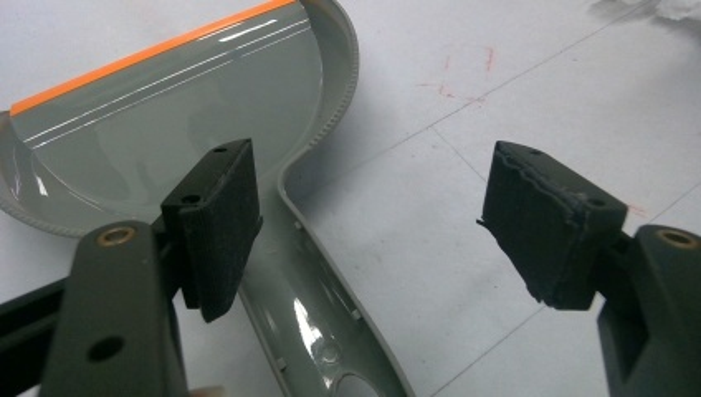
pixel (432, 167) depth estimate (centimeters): 16.8
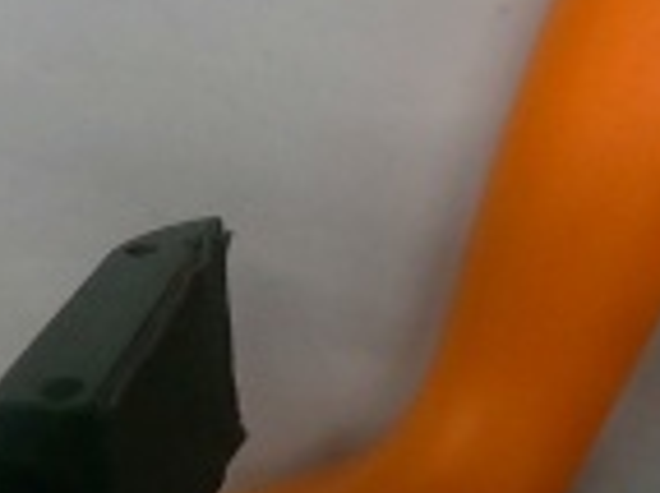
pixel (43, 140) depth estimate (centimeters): 12.6
